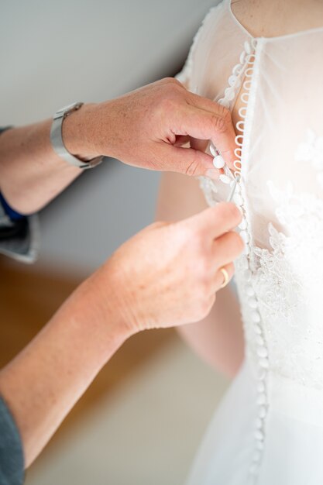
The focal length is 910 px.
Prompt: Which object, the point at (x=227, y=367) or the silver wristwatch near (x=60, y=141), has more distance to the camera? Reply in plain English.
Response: Probably the point at (x=227, y=367).

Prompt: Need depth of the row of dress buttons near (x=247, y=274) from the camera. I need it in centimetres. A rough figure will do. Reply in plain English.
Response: 83 cm.

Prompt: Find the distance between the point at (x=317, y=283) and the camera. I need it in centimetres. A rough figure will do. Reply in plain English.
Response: 76 cm.

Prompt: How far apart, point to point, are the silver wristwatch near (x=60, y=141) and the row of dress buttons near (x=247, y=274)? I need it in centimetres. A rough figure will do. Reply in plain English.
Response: They're about 24 cm apart.

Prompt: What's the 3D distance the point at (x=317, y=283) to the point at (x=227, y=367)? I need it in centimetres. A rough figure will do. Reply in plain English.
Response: roughly 37 cm

